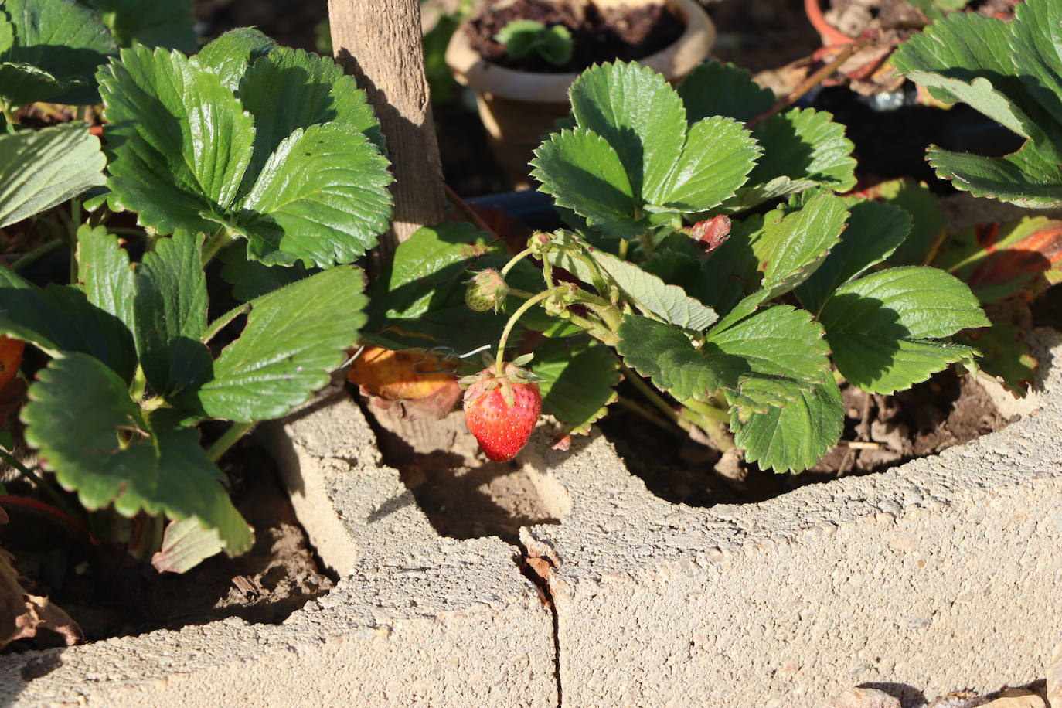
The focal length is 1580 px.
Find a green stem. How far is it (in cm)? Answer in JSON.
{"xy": [510, 328], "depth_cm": 56.7}
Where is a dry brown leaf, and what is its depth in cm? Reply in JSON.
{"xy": [406, 381], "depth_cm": 63.7}
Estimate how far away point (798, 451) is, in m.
0.567
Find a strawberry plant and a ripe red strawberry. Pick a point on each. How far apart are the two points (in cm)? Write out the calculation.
Strawberry plant: pixel (692, 270), depth ≈ 60.0 cm
Ripe red strawberry: pixel (502, 410), depth ≈ 55.9 cm
Offset across the image ≈ 8.8 cm
Depth offset = 60.0 − 55.9 = 4.1 cm
Straight-line distance = √(offset across the image² + depth offset²) = √(8.8² + 4.1²) = 9.7 cm
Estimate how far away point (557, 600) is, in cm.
55.9
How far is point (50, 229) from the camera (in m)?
0.694
